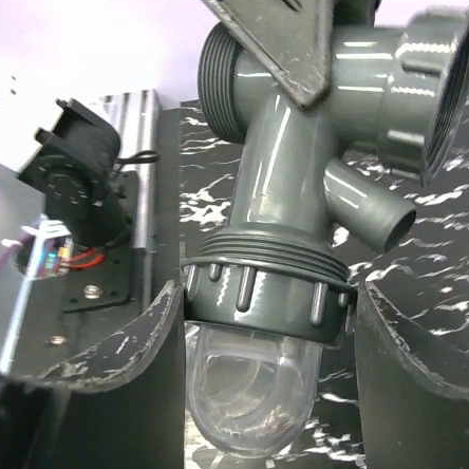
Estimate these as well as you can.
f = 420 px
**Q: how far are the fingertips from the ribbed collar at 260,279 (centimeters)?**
roughly 2.0 cm

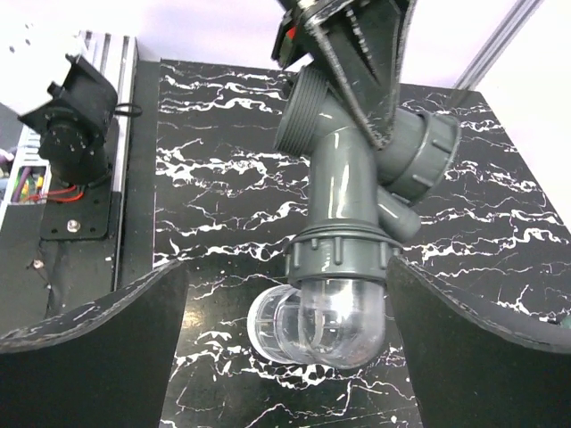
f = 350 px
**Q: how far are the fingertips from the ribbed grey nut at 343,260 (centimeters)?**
roughly 4.2 cm

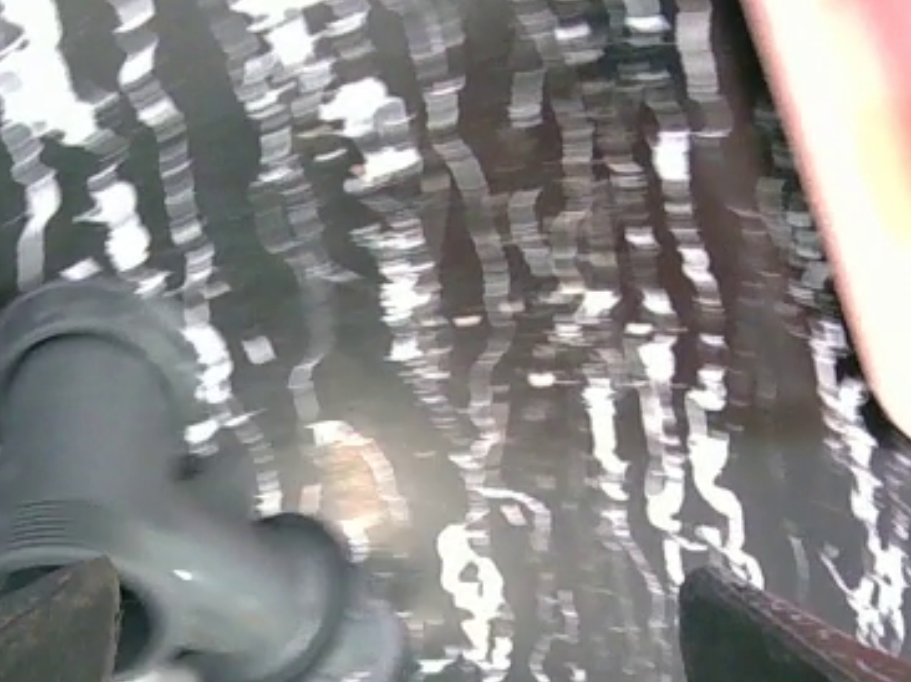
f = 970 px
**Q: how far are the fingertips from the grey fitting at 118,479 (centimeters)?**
roughly 12.5 cm

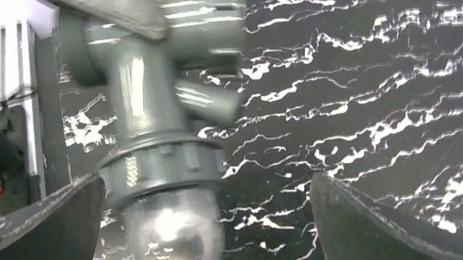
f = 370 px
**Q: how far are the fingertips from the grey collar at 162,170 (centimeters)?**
roughly 3.0 cm

